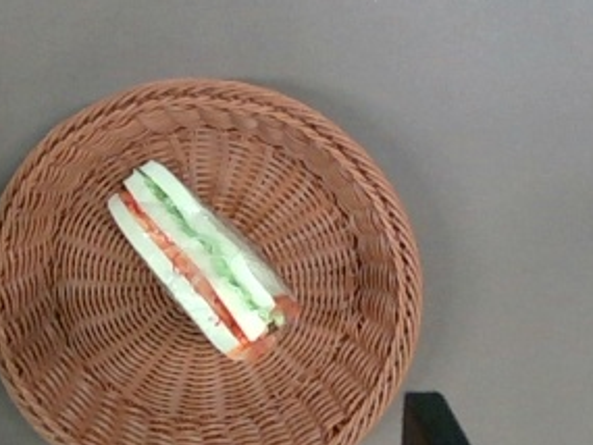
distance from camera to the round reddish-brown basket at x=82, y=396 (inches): 23.1
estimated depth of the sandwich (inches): 19.5
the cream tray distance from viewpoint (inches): Not in the image.
